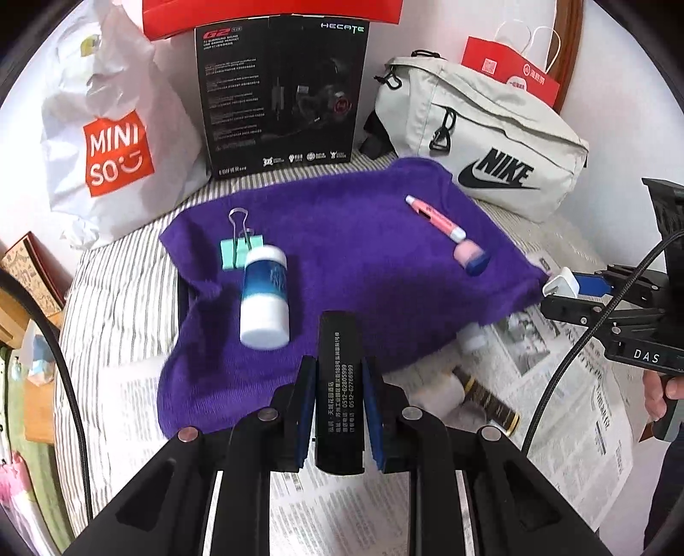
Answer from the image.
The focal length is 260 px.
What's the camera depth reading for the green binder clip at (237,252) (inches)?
Around 9.0 inches.
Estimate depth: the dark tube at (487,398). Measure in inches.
Depth: 6.8 inches.
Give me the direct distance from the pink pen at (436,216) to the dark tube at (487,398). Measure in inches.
About 8.2 inches apart.
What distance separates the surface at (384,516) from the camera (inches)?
5.1 inches, roughly.
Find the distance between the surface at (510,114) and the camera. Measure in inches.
9.9 inches, roughly.
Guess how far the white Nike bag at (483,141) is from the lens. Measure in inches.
The camera is 10.8 inches from the white Nike bag at (483,141).
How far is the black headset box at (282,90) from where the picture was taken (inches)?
The camera is 9.7 inches from the black headset box at (282,90).
